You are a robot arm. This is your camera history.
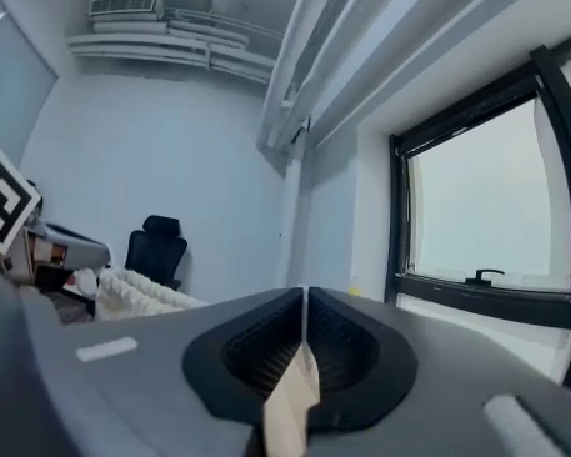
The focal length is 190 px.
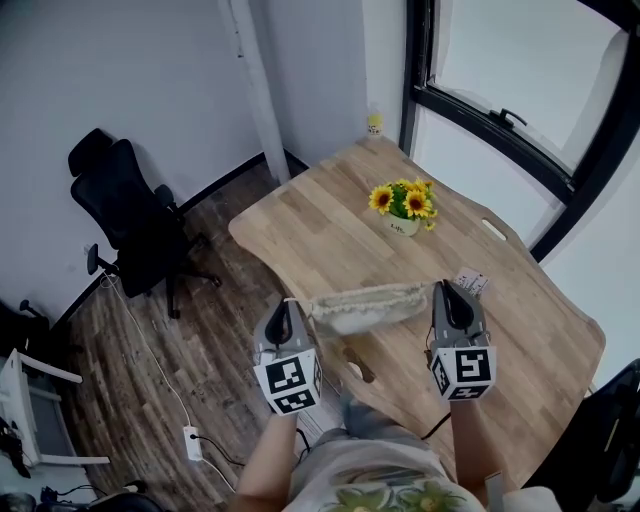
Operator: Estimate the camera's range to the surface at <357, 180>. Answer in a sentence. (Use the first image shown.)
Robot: It's 92.3 cm away.
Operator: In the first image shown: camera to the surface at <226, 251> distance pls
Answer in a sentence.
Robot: It's roughly 180.8 cm from the lens.
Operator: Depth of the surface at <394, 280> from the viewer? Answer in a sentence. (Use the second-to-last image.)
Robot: Its depth is about 94.1 cm.
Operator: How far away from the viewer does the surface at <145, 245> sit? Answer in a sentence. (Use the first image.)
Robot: That's 146.2 cm.
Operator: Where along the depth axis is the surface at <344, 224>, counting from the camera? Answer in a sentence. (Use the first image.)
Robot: It's roughly 102.3 cm from the lens.
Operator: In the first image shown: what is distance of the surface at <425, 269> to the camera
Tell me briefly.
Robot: About 83.2 cm.
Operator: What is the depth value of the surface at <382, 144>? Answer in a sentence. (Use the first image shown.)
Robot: The depth is 97.3 cm.
